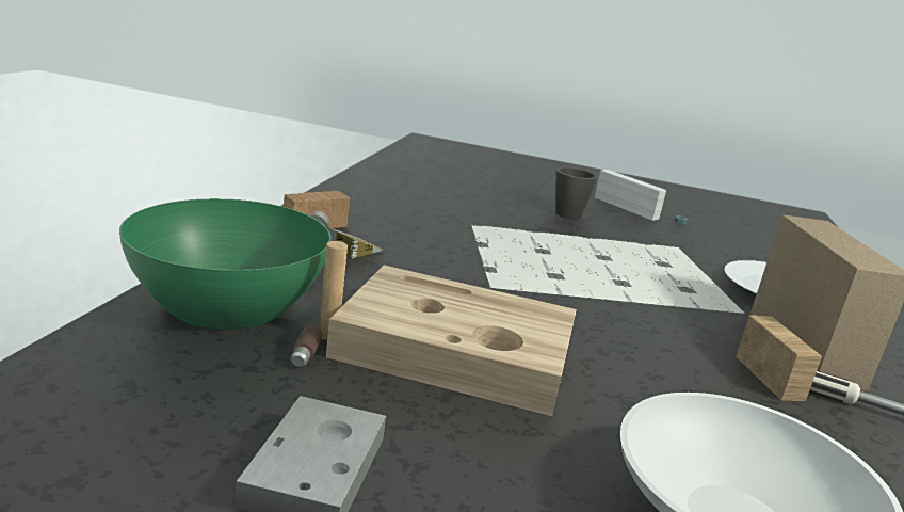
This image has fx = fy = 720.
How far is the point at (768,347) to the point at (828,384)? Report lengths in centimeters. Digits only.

6.0

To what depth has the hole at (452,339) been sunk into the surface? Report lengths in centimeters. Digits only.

0.6

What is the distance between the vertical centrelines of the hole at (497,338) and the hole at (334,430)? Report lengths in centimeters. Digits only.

17.4

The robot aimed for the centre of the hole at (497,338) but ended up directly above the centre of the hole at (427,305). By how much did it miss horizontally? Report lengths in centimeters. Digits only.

7.5

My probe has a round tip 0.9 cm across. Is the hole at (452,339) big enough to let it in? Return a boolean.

True

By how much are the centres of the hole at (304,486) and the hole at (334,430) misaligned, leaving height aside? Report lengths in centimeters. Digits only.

5.9

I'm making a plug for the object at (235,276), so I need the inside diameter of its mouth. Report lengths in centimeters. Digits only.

17.6

